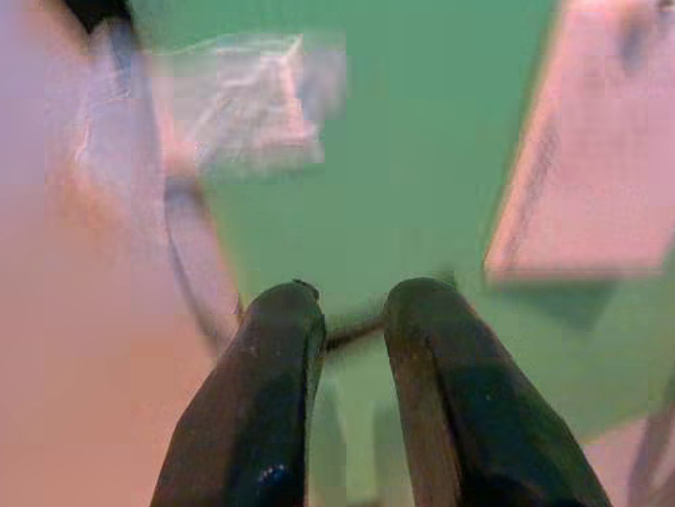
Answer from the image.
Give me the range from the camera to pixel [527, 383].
70 mm
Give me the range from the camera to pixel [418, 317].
84 mm
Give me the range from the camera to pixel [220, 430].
61 mm
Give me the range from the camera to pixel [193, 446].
61 mm
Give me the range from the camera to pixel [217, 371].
73 mm
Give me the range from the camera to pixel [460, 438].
63 mm
